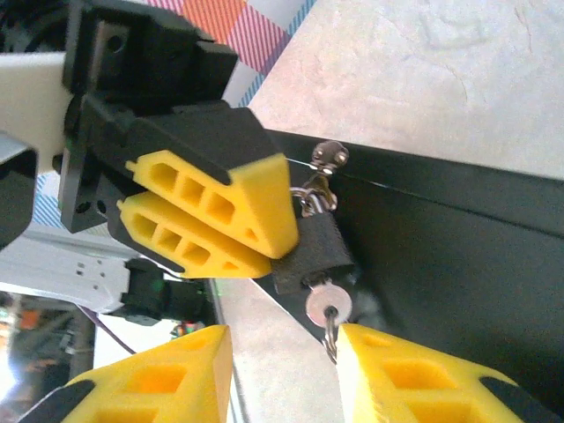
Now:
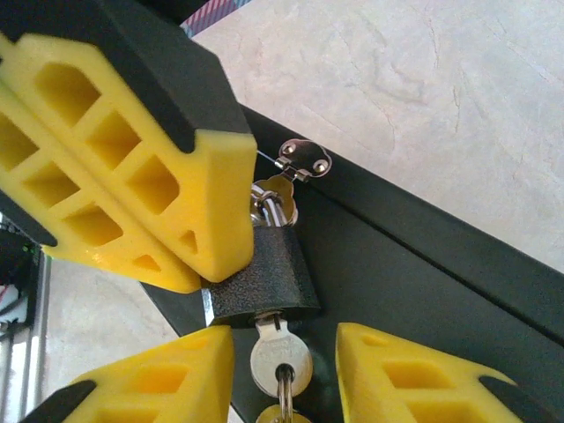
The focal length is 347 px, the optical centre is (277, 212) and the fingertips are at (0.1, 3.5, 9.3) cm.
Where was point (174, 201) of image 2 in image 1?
[234, 214]
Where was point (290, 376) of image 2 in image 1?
[334, 314]
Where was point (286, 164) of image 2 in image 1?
[319, 165]
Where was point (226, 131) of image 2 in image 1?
[252, 161]
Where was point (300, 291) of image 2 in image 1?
[335, 254]
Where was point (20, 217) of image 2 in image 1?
[163, 261]
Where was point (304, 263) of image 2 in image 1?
[339, 234]
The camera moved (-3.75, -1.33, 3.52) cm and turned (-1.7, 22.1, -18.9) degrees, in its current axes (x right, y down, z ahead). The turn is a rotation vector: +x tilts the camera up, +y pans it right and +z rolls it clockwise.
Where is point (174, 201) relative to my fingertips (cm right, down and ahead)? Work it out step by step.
Match in image 1: (234, 214)
Lens distortion: small
Corrected for the turn = (234, 214) rotated by (1.7, -22.1, 18.9) degrees = (90, 163)
Parallax in x = 90 - 174 = -84 px
Pixels from centre = 90 - 277 = -187 px
Depth = (focal length × move right - pixels from centre × move ahead) / parallax = (347 × (-3.75) - (-187) × 3.52) / (-84) = (-1301.25 - (-658.24)) / (-84) = -643.01 / (-84) = 7.7 cm
Right of the camera = (x - centre x) × depth / focal length = (174 - 277) × 7.7 / 347 = -2.3 cm
Down from the camera = (y - centre y) × depth / focal length = (201 - 212) × 7.7 / 347 = -0.2 cm
Offset = (right, down, depth) - fingertips = (-2.3, -0.2, 7.7) - (0.1, 3.5, 9.3) = (-2.4, -3.7, -1.6) cm
Between the fingers? no
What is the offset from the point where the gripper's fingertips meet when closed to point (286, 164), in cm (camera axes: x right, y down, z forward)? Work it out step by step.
Match in image 1: (319, 165)
Lens distortion: small
Corrected for the turn = (319, 165) rotated by (1.7, -22.1, 18.9) degrees = (201, 148)
Parallax in x = 201 - 286 = -85 px
Pixels from centre = 201 - 277 = -76 px
Depth = (focal length × move right - pixels from centre × move ahead) / parallax = (347 × (-3.75) - (-76) × 3.52) / (-85) = (-1301.25 - (-267.52)) / (-85) = -1033.73 / (-85) = 12.2 cm
Right of the camera = (x - centre x) × depth / focal length = (286 - 277) × 12.2 / 347 = 0.3 cm
Down from the camera = (y - centre y) × depth / focal length = (164 - 212) × 12.2 / 347 = -1.7 cm
Offset = (right, down, depth) - fingertips = (0.3, -1.7, 12.2) - (0.1, 3.5, 9.3) = (0.2, -5.2, 2.9) cm
Between the fingers? no
